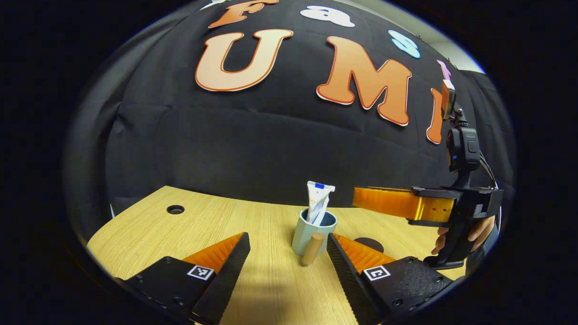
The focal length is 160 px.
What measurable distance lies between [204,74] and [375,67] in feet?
1.93

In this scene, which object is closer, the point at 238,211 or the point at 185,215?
the point at 185,215

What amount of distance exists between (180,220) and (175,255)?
144mm

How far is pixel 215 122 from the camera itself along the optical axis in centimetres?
42.7

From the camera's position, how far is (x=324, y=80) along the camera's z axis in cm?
40.1

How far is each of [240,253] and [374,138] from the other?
544mm

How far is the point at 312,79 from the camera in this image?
1.314 ft

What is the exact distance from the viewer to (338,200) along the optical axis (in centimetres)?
54.7

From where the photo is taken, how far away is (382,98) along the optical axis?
417 mm

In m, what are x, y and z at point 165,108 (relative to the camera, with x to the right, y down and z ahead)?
(-0.447, -0.230, 0.387)

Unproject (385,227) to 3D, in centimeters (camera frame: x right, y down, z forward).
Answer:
(33.8, 25.0, 41.0)

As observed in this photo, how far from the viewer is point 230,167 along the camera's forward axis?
0.48m

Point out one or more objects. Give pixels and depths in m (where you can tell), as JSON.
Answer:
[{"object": "toothpaste", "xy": [317, 202], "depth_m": 0.282}, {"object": "cup", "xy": [310, 229], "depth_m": 0.257}, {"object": "dark round coaster", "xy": [368, 243]}]

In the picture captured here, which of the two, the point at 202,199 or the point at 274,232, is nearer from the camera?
the point at 274,232

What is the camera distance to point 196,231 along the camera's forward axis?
290 millimetres

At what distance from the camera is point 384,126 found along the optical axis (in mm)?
466

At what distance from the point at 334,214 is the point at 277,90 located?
19.67 inches

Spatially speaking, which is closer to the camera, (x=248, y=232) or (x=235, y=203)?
(x=248, y=232)
